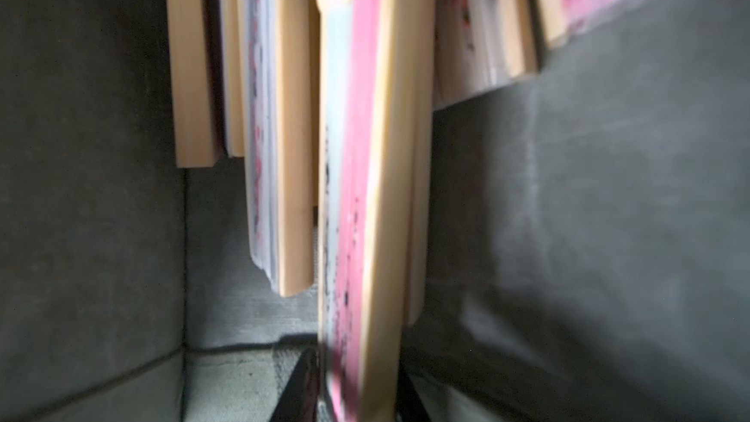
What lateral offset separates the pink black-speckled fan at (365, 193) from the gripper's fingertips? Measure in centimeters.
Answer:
Roughly 0.5 cm right for the pink black-speckled fan at (365, 193).
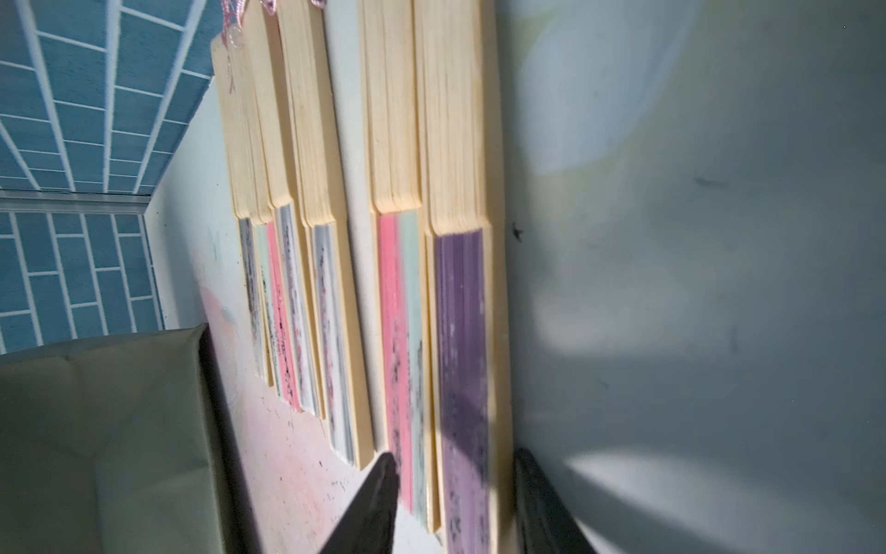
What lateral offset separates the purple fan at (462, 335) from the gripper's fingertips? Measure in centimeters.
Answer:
Roughly 0.4 cm right for the purple fan at (462, 335).
